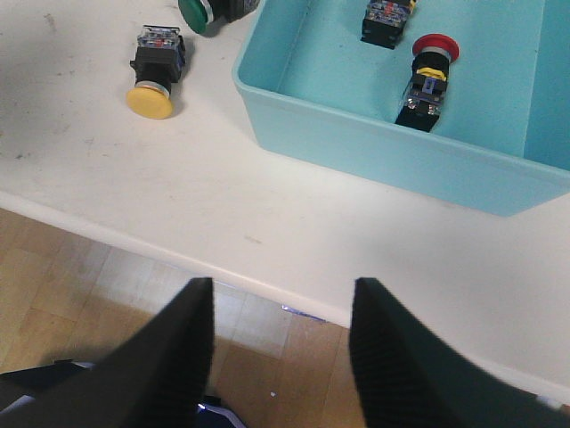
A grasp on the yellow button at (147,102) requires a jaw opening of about 0.037 m.
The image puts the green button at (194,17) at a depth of 0.396 m.
